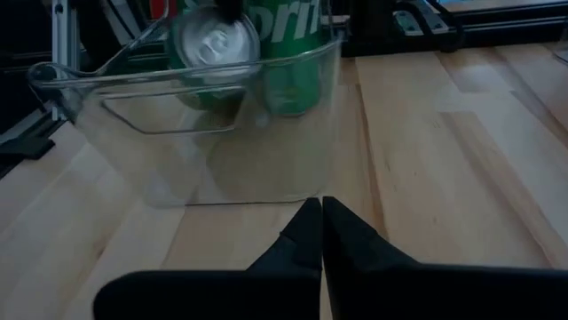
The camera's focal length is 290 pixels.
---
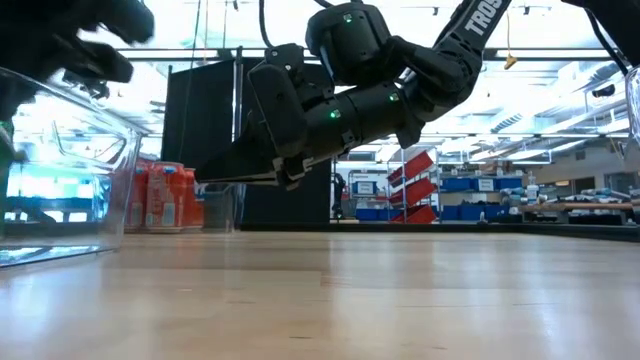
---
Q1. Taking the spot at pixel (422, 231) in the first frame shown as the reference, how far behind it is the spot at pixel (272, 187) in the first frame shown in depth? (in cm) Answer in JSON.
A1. {"value_cm": 2.8}

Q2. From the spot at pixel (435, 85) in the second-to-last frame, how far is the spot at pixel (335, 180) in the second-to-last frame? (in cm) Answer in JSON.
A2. {"value_cm": 16.6}

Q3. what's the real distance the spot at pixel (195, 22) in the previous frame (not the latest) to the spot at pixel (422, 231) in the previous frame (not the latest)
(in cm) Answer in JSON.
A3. {"value_cm": 19.3}

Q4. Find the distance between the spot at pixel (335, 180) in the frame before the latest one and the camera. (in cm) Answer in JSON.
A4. {"value_cm": 21.2}

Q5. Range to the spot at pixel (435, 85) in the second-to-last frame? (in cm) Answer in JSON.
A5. {"value_cm": 29.1}

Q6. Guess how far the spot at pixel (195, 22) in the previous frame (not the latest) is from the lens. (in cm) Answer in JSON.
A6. {"value_cm": 18.6}

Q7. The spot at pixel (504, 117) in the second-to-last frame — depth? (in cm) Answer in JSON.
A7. {"value_cm": 24.0}

